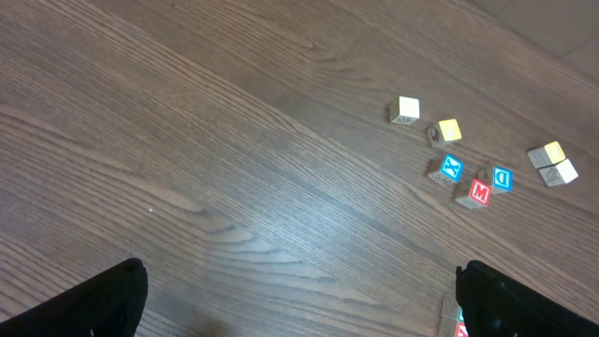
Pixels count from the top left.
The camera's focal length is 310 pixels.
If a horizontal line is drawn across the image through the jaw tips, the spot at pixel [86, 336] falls below it.
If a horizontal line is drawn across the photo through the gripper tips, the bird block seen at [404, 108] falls above it.
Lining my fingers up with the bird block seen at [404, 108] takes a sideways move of 144 millimeters right.
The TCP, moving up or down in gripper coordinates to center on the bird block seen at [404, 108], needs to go 37 millimeters down.
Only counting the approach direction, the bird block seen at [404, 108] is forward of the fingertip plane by 346 millimeters.
